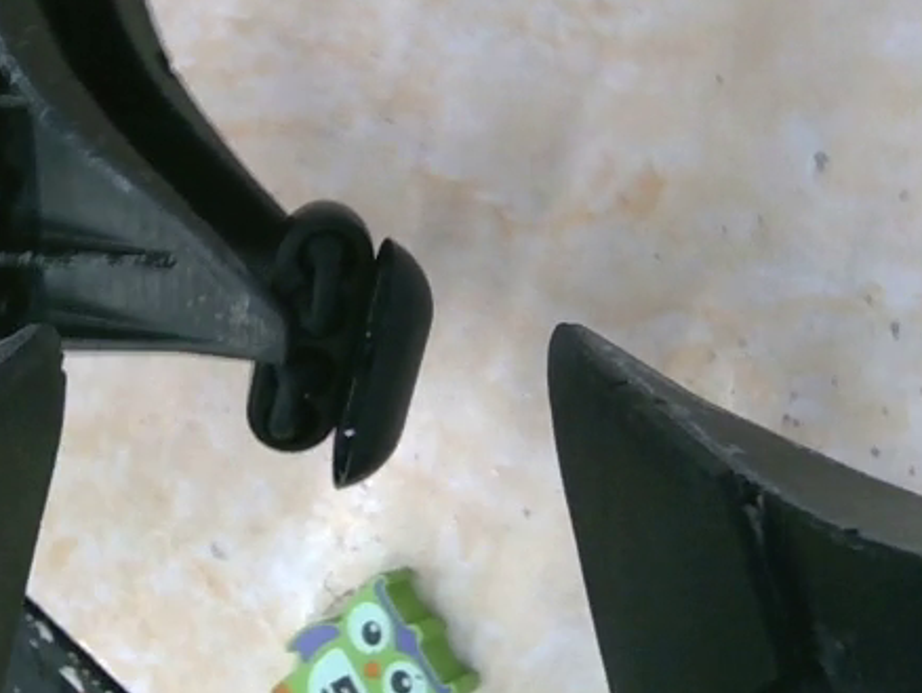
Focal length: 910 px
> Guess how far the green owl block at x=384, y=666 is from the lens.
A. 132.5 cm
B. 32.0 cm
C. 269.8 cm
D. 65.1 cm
B. 32.0 cm
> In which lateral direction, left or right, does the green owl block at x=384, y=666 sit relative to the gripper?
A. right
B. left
A. right
